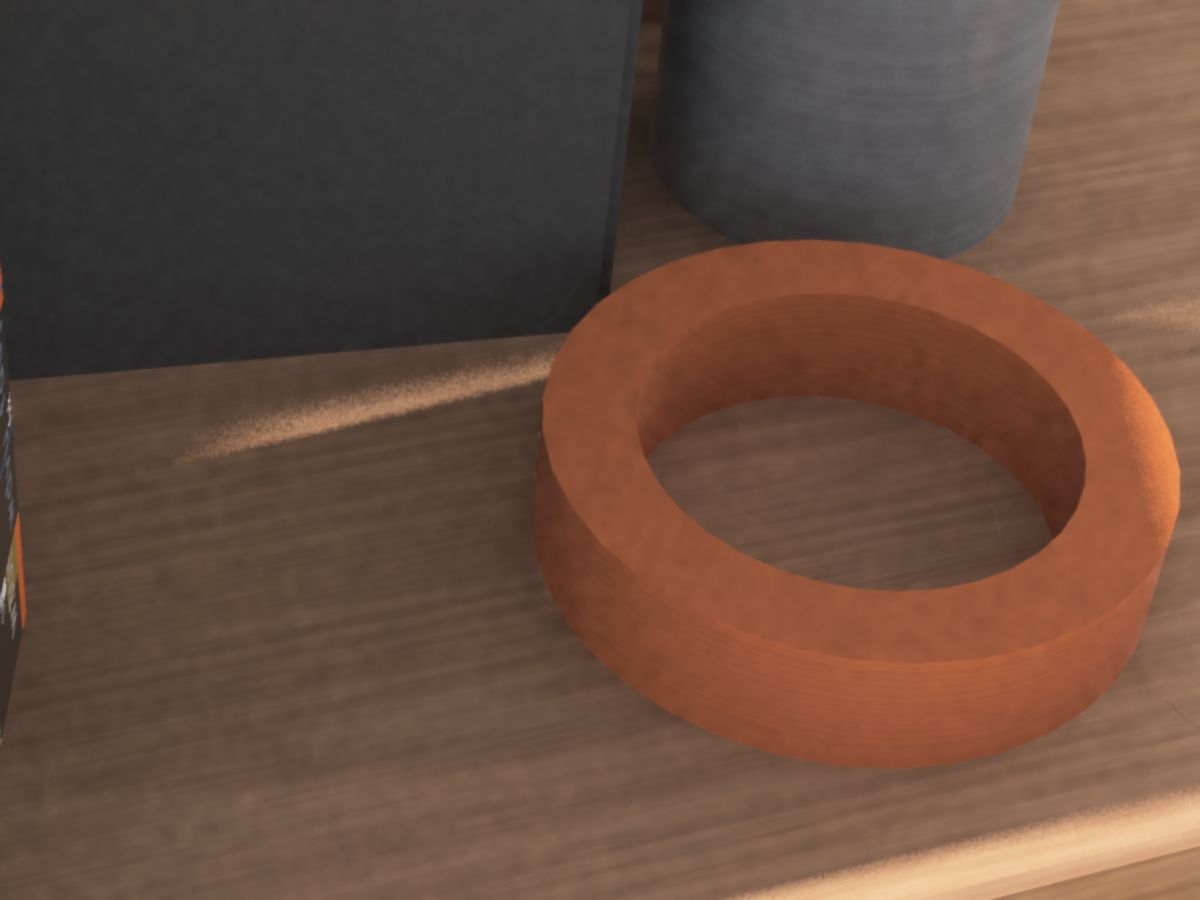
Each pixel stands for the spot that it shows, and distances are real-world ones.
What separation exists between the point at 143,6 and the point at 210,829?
0.133 m

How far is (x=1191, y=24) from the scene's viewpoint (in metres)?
0.609

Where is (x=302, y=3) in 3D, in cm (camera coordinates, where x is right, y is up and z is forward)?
(-4.9, 7.3, 44.5)

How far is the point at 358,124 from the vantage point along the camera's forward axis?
46.4 centimetres

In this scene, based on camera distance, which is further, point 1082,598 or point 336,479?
point 336,479

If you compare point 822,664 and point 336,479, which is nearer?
point 822,664

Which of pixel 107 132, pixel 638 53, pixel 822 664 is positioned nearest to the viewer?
pixel 822 664

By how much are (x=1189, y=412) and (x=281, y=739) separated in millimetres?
187

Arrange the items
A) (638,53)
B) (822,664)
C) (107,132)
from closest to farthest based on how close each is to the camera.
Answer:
(822,664) → (107,132) → (638,53)

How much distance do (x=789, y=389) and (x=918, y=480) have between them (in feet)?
0.101

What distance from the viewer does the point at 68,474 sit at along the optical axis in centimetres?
46.5

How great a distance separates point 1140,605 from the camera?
43.9cm

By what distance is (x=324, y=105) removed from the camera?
1.507ft

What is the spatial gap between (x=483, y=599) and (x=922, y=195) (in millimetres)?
129

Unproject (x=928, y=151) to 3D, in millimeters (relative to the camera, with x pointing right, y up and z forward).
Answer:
(62, 57, 512)

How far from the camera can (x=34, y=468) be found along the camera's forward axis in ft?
1.527

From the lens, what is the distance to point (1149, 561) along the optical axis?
436 millimetres

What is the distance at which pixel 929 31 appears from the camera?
0.493m

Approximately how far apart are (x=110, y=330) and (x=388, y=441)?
53 millimetres

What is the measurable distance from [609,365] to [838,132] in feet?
0.253

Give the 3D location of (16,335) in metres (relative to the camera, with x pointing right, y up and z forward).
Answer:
(-0.103, 0.020, 0.476)

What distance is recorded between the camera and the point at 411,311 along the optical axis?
49.4cm
